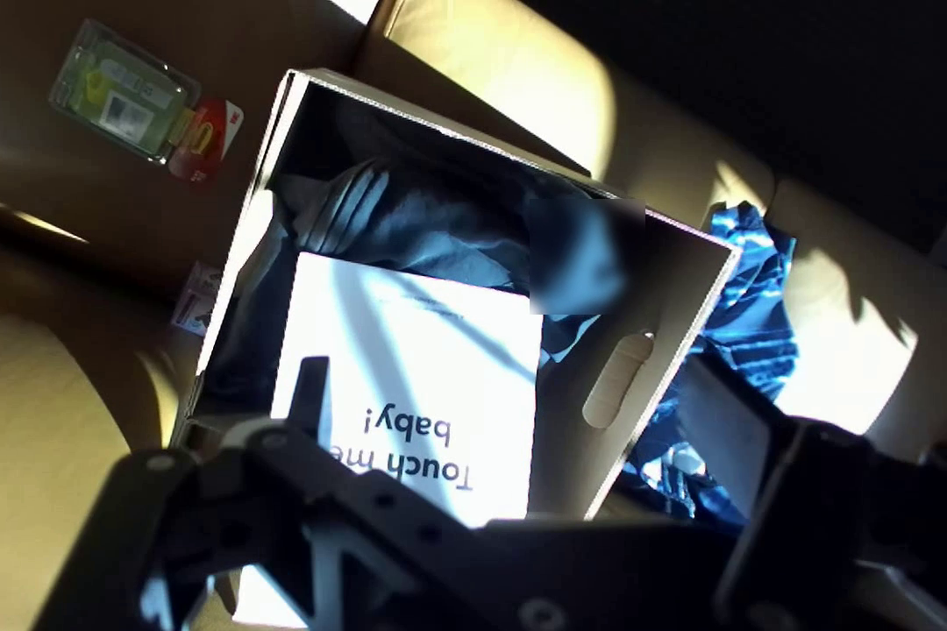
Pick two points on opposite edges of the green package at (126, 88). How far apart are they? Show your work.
True span ≈ 9.5 cm
Edge pixels: (102, 131), (146, 54)
Span in the image = √((146 − 102)² + (131 − 54)²) = 89 px
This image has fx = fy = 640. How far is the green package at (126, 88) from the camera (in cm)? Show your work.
Depth = focal length × true span / span in the image = 640 × 9.5 / 89 = 68.3 cm
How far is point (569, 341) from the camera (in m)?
0.64
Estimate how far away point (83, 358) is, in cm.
58.8
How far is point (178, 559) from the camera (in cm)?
10.3
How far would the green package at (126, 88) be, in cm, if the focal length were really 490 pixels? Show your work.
Depth = focal length × true span / span in the image = 490 × 9.5 / 89 = 52.3 cm
